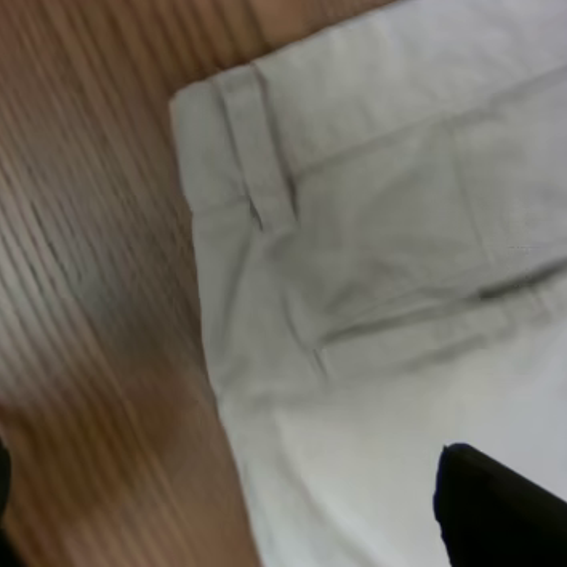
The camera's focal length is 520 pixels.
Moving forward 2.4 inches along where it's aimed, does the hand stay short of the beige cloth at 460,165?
Yes
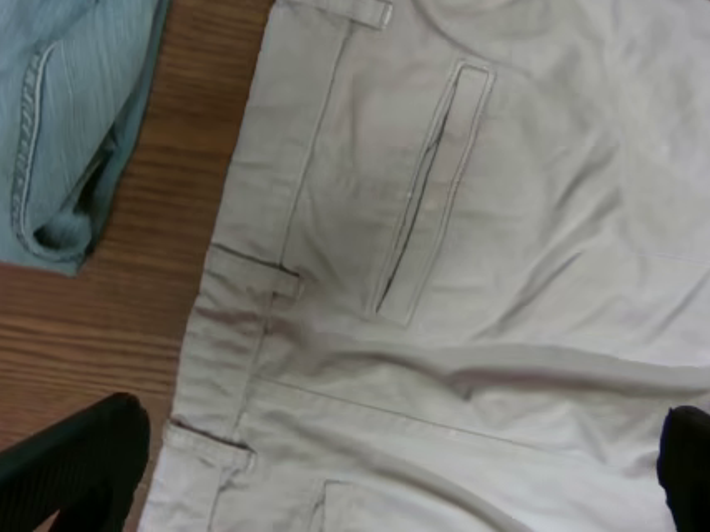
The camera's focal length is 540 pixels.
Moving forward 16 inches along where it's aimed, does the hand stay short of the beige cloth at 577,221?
No
